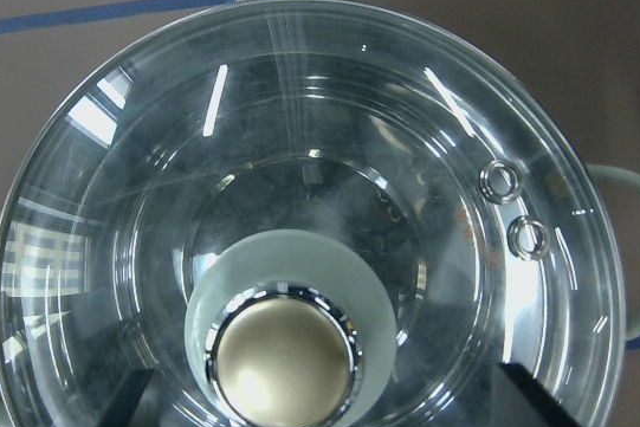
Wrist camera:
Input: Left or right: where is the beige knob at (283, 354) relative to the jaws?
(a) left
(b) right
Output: (a) left
